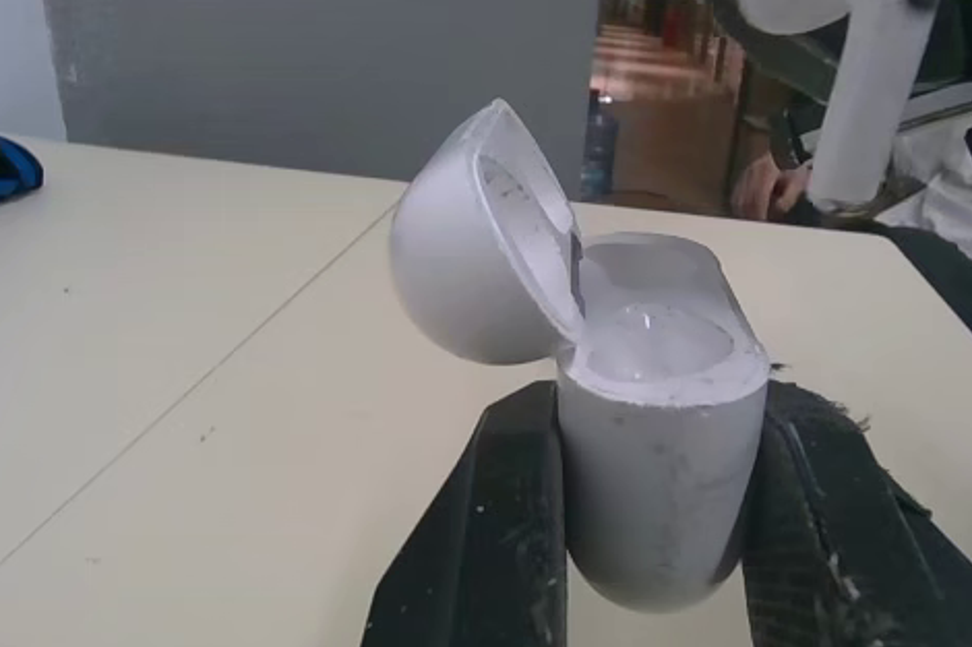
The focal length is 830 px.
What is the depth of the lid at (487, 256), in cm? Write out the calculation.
Real size ≈ 2.2 cm
Endpoints: (436, 154), (538, 358)
Apparent size = sqrt((538 - 436)^2 + (358 - 154)^2) = 228 px
Distance = focal length * real size / apparent size = 830 * 2.2 / 228 = 8.0 cm
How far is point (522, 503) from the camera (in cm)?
6.9
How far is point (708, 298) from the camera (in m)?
0.087
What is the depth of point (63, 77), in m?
0.742
